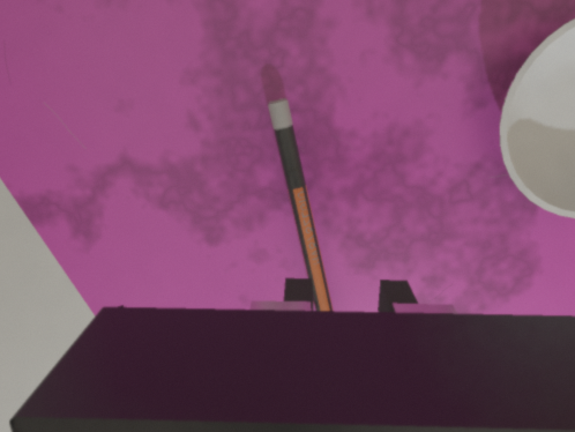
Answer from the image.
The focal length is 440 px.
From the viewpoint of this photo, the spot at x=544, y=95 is 211mm away.
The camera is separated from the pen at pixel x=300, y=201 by 229mm.
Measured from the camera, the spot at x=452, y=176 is 231mm away.
